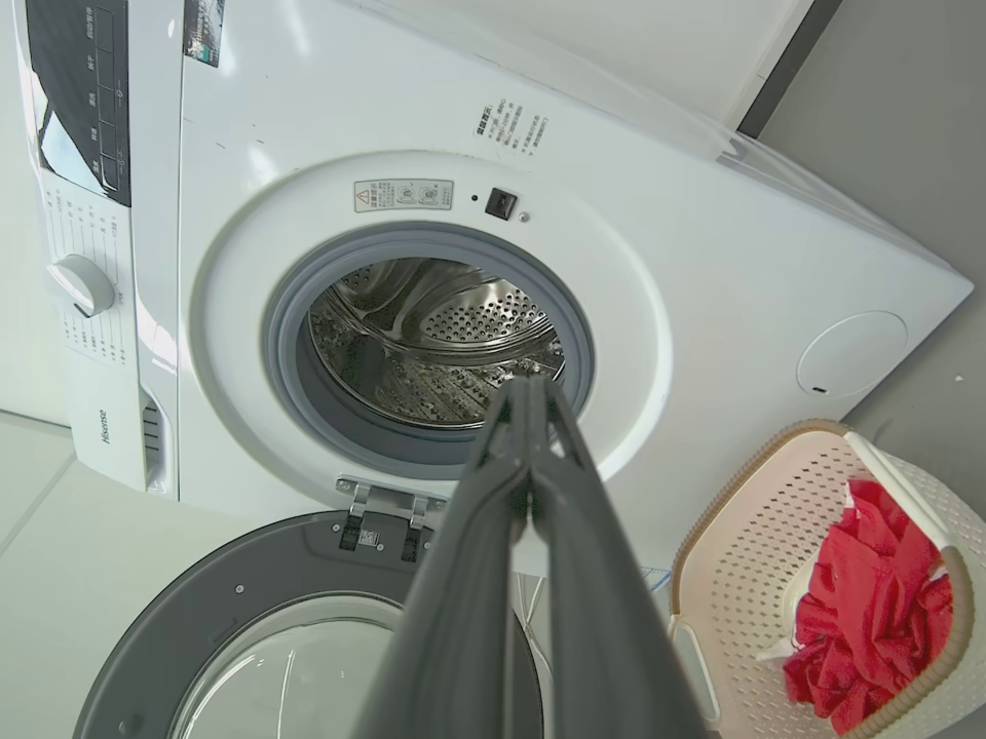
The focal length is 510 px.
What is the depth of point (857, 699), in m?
0.456
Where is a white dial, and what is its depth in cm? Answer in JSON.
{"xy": [80, 283], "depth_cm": 44.1}
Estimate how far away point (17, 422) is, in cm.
124.9
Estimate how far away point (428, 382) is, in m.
0.958
